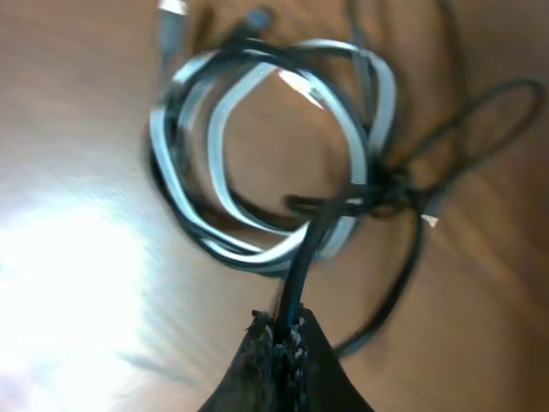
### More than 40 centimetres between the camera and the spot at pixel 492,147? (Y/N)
N

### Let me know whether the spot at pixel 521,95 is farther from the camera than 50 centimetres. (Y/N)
N

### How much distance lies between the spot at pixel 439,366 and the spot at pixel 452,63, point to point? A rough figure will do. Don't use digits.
twenty centimetres

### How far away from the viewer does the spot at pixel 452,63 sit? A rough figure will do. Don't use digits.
twenty-four centimetres

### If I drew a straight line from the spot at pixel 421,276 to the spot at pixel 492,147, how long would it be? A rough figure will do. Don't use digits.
ten centimetres

